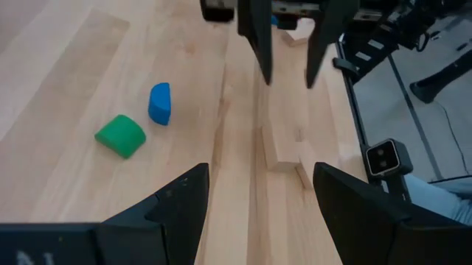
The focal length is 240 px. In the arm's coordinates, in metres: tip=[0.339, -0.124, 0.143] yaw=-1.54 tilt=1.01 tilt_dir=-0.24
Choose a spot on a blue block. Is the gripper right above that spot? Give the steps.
Blue block: at (159, 98)
Spot straight below the gripper: (188, 238)
Gap right in the image ≈ -0.053 m
Gap up in the image ≈ 0.127 m
Image right, in the arm's axes = (cos(yaw), sin(yaw)) = (cos(-1.54), sin(-1.54)) = (0.031, -1.000)
Image up, in the arm's axes = (-sin(yaw), cos(yaw)) = (1.000, 0.031)
Move = gap right * image right + gap up * image up = -0.053 * (0.031, -1.000) + 0.127 * (1.000, 0.031) = (0.125, 0.057) m
Target = tip + move = (0.339, -0.124) + (0.125, 0.057) = (0.464, -0.067) m
Length of the move = sqrt(0.125^2 + 0.057^2) = 0.137 m
Lined up (within 0.02 m)? 0.137 >= 0.02, so no
